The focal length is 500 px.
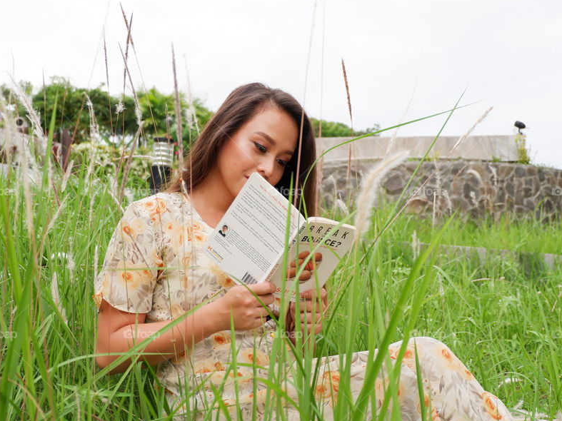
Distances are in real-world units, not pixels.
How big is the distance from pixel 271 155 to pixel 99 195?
3.57ft

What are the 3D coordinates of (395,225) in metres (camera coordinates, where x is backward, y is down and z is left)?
(-4.41, 0.13, -1.00)

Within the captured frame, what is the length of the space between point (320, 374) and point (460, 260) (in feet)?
9.90

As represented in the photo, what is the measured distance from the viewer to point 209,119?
1525 mm

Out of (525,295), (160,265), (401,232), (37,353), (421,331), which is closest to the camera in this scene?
(37,353)

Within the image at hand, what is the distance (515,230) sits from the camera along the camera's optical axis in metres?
5.04

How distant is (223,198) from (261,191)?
1.68 ft

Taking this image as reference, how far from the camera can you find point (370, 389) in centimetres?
63

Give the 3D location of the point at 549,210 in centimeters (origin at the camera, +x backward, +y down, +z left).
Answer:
(-881, 0, -466)

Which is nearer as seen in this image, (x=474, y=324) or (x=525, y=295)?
(x=474, y=324)

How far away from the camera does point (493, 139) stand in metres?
9.69

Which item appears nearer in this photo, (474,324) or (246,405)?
(246,405)

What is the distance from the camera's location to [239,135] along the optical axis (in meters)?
1.51

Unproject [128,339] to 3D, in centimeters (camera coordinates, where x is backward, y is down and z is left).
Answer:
(-114, 29, 35)

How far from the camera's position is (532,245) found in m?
4.36

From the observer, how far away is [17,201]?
760 millimetres

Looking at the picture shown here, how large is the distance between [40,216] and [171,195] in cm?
37

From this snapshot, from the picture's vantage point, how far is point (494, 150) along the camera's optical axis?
378 inches

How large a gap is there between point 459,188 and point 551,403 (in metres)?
7.22

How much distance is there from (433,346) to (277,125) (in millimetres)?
752

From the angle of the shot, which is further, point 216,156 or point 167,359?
point 216,156

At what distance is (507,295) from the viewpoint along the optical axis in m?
3.09

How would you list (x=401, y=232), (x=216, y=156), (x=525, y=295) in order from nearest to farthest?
(x=216, y=156)
(x=525, y=295)
(x=401, y=232)
